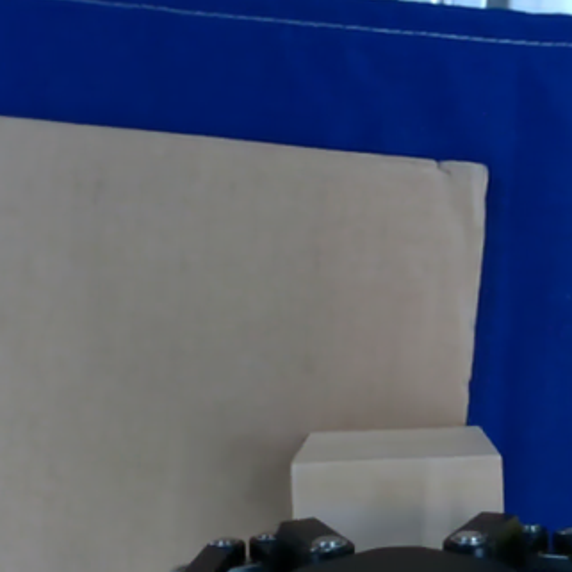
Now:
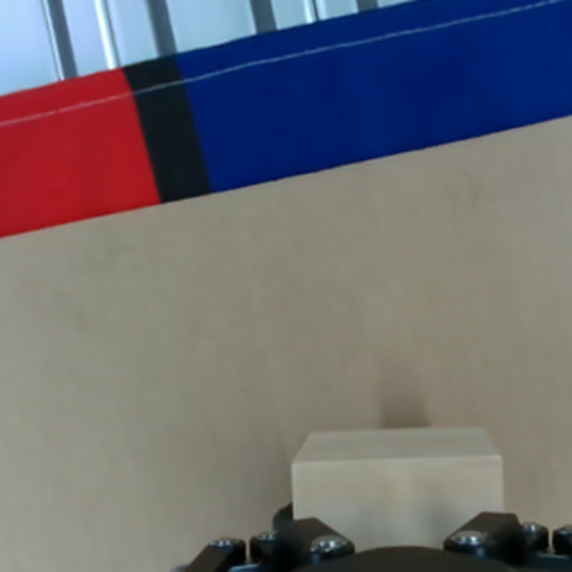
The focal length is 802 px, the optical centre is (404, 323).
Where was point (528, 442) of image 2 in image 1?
[79, 460]
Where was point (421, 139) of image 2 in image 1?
[65, 112]
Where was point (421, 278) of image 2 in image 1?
[18, 256]
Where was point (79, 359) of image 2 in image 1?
out of view
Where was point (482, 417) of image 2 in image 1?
[38, 420]
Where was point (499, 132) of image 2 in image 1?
[146, 131]
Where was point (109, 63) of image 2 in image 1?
out of view
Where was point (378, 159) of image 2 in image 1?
[12, 118]
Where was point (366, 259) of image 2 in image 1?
out of view
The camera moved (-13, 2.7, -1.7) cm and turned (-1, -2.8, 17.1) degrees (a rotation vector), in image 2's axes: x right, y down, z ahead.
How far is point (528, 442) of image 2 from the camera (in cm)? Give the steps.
Same point in image 1: (79, 460)
Lens distortion: small
Corrected for the turn = (79, 460) rotated by (1, 2.8, -17.1) degrees = (175, 525)
Shift in x = 175 − 528 = -353 px
Pixels from centre = 175 − 404 = -229 px
Depth = (focal length × move right − pixels from centre × move ahead) / shift = (802 × (-13) − (-229) × (-1.7)) / (-353) = (-10426 − 389.3) / (-353) = -10815.3 / (-353) = 30.6 cm
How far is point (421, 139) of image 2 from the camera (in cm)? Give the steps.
Same point in image 1: (65, 112)
Lens distortion: small
Corrected for the turn = (65, 112) rotated by (1, 2.8, -17.1) degrees = (61, 203)
Shift in x = 61 − 421 = -360 px
Pixels from centre = 61 − 404 = -343 px
Depth = (focal length × move right − pixels from centre × move ahead) / shift = (802 × (-13) − (-343) × (-1.7)) / (-360) = (-10426 − 583.1) / (-360) = -11009.1 / (-360) = 30.6 cm
